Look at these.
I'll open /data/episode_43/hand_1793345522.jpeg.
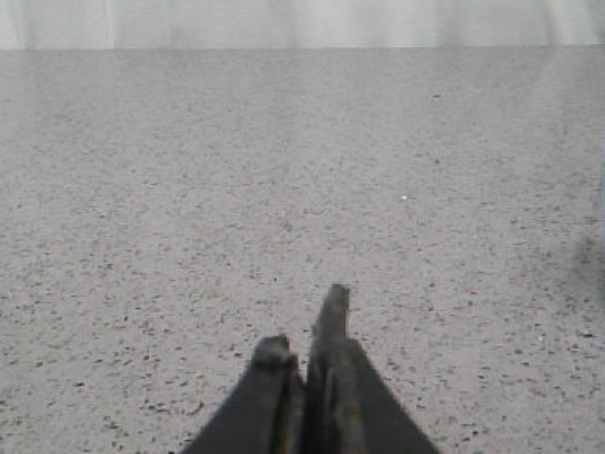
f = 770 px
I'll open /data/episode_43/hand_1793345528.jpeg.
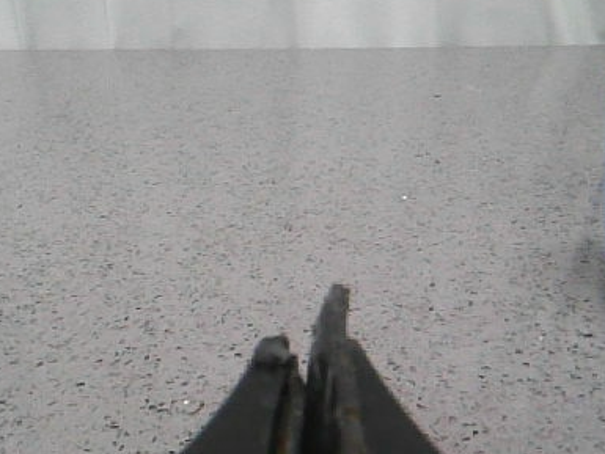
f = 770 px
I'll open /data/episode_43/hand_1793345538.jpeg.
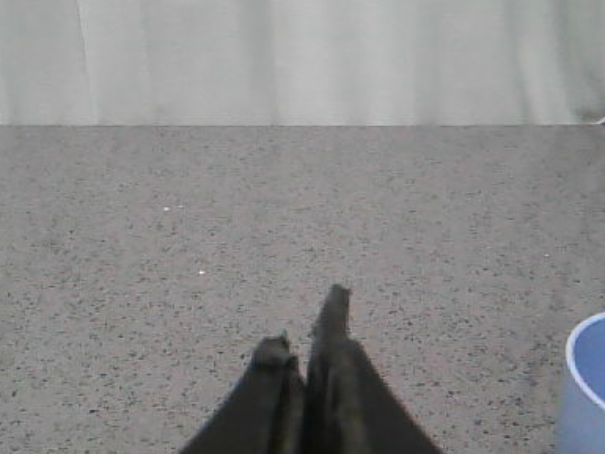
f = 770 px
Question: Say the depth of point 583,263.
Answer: Approx. 54 centimetres.

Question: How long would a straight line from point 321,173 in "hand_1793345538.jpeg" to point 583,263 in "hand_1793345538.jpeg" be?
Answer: Approx. 24 centimetres.

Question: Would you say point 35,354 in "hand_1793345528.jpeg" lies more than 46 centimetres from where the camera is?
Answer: No.

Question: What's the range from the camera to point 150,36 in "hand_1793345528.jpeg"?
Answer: Approx. 76 centimetres.

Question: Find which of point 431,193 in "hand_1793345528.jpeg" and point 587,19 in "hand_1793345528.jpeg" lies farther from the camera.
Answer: Point 587,19 in "hand_1793345528.jpeg".

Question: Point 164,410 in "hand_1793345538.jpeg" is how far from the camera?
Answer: Approx. 42 centimetres.

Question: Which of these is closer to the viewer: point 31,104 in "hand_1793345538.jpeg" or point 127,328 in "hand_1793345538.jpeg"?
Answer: Point 127,328 in "hand_1793345538.jpeg".

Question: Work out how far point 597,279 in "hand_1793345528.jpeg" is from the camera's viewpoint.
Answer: Approx. 33 centimetres.

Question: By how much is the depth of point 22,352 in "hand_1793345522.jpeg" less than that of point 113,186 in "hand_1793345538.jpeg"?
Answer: 38 centimetres.

